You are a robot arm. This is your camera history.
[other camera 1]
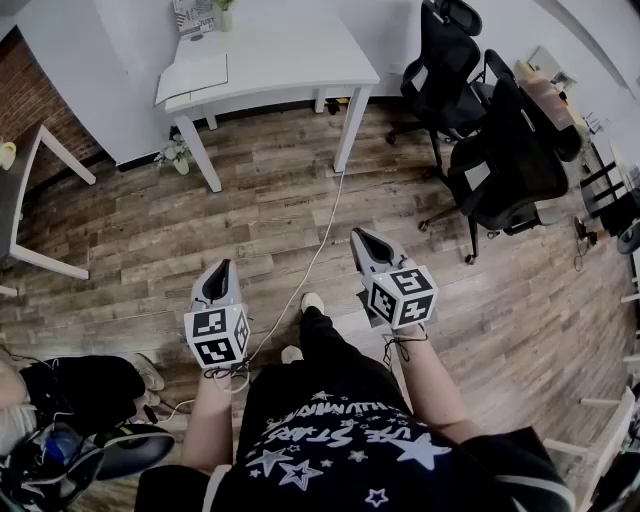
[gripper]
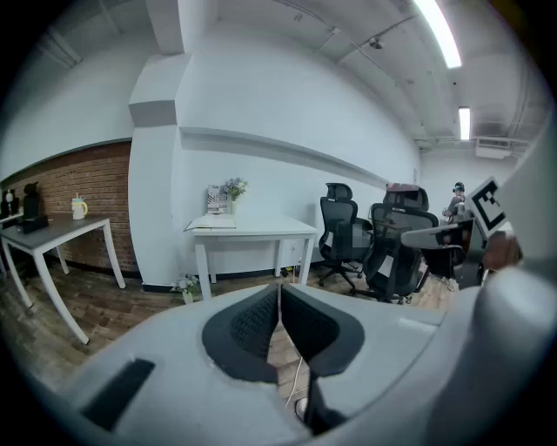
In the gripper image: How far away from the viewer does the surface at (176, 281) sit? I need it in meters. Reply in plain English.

Somewhere near 0.939 m.

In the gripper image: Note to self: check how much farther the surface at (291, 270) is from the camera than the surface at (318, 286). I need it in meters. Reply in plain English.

My estimate is 0.263 m.

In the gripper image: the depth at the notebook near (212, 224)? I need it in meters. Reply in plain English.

Roughly 0.744 m from the viewpoint.

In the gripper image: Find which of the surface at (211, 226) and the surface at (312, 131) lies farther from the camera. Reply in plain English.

The surface at (312, 131) is more distant.

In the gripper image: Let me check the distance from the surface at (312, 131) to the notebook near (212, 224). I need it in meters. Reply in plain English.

The distance is about 1.298 m.

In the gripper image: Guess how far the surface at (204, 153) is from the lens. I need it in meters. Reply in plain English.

Around 1.037 m.

